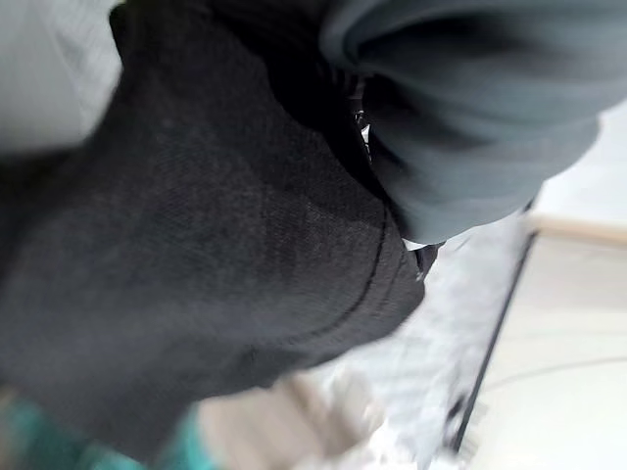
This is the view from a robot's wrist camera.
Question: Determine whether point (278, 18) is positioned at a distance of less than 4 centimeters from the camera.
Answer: No

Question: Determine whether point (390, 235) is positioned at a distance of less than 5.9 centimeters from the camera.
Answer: No

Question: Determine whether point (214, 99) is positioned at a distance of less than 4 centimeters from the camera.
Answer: No

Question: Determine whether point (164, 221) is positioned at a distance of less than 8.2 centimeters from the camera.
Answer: Yes

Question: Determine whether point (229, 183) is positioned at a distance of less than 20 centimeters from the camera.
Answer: Yes

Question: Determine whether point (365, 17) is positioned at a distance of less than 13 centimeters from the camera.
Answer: Yes

